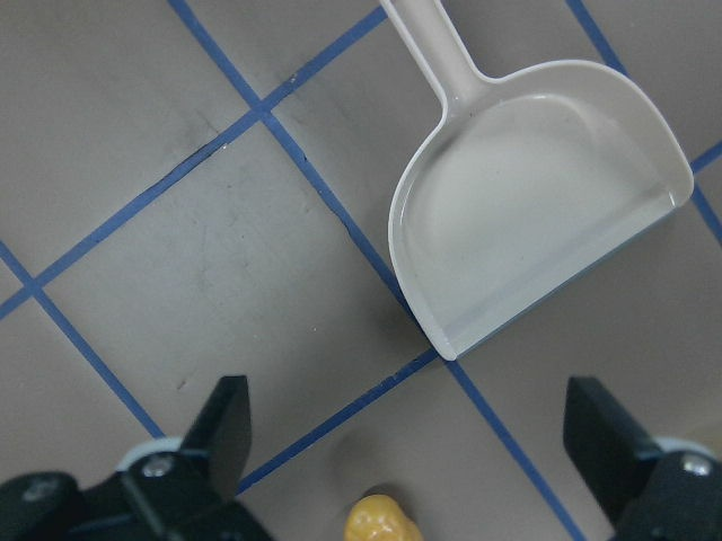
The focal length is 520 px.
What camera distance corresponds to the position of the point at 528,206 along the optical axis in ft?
1.385

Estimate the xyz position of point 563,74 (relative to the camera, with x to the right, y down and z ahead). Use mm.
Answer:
(156, -154, 411)

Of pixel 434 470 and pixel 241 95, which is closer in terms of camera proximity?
pixel 241 95

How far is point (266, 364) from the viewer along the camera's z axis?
430mm

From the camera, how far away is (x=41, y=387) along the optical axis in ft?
1.403

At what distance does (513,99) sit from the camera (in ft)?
1.360

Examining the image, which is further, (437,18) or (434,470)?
(434,470)

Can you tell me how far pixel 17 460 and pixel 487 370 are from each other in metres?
0.400

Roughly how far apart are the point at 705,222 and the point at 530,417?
0.214 meters

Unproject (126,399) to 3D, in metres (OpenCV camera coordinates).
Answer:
(-0.198, 0.108, 0.431)

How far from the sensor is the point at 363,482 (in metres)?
0.441

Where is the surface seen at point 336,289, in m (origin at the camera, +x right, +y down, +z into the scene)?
(-0.024, 0.016, 0.425)

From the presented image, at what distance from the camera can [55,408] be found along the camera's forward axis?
1.410 feet

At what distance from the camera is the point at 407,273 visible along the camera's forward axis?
42.3 centimetres

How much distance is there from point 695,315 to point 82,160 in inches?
20.08

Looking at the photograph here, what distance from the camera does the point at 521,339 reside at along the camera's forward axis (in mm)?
432

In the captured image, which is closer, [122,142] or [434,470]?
[122,142]

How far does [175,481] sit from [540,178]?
38.7cm

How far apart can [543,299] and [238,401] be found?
34.4 centimetres

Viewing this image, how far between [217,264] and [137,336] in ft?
0.292

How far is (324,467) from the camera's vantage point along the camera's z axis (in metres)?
0.439
